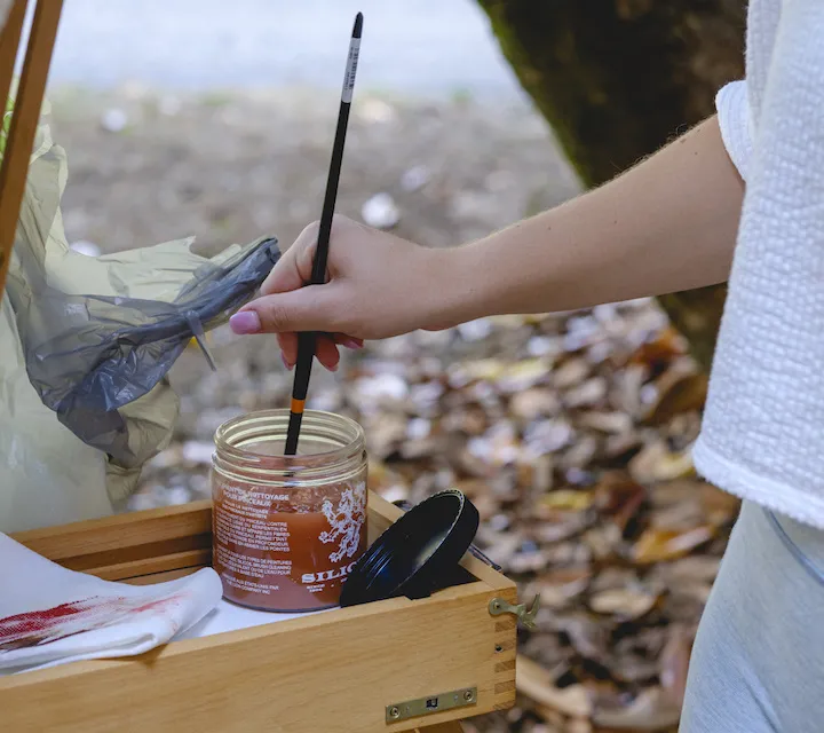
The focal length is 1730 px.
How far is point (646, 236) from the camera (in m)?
0.804
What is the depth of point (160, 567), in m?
0.904
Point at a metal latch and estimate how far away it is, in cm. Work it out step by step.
Pixel: (432, 704)
Opposite edges: (386, 715), (476, 694)
Apparent size = sqrt((476 - 386)^2 + (715 - 694)^2) = 92 px
True size: about 4.4 cm
Distance from the camera = focal length * true size / apparent size = 1730 * 4.4 / 92 = 82.7 cm
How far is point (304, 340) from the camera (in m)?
0.863
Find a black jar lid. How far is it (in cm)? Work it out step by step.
Pixel: (414, 551)
Opposite edges: (342, 606), (474, 505)
Apparent size = sqrt((474 - 342)^2 + (606 - 505)^2) = 166 px
True size: about 8.1 cm
Distance from the camera = focal length * true size / apparent size = 1730 * 8.1 / 166 = 84.4 cm
